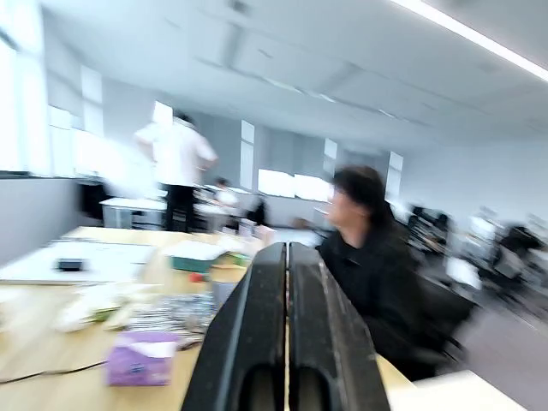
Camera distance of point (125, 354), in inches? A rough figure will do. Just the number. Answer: 17
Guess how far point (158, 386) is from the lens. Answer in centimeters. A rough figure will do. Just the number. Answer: 44
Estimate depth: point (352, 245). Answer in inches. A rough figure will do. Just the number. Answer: 33
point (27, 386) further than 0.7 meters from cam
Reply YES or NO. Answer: NO.
